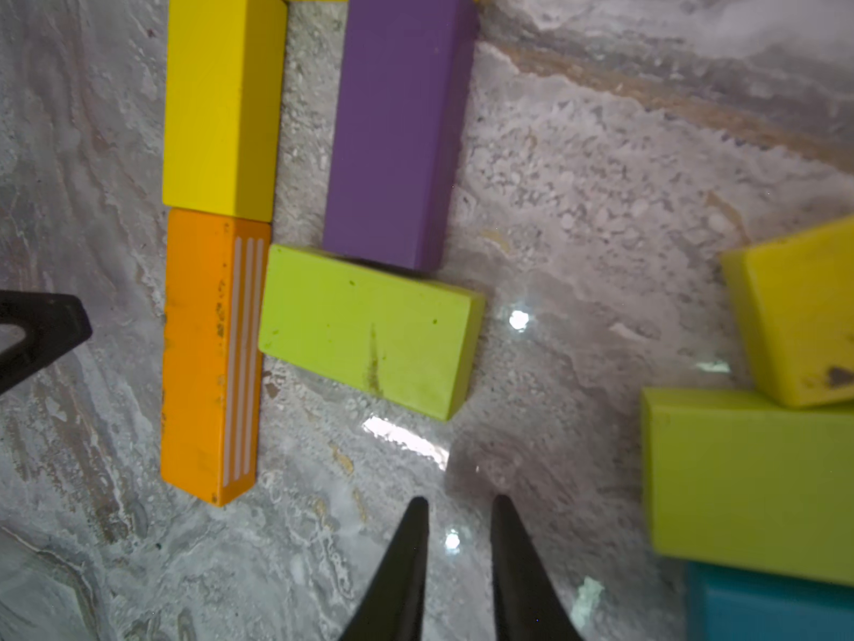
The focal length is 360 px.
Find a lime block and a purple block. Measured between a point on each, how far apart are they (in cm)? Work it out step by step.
Lime block: at (370, 330), depth ≈ 9.3 cm
Purple block: at (396, 129), depth ≈ 8.5 cm
Difference in the image plane ≈ 4.5 cm
Depth difference = 9.3 - 8.5 = 0.8 cm
Distance = √(difference in the image plane² + depth difference²) = √(4.5² + 0.8²) = 4.6 cm
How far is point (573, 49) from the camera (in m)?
0.09
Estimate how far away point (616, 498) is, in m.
0.09
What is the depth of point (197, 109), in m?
0.10
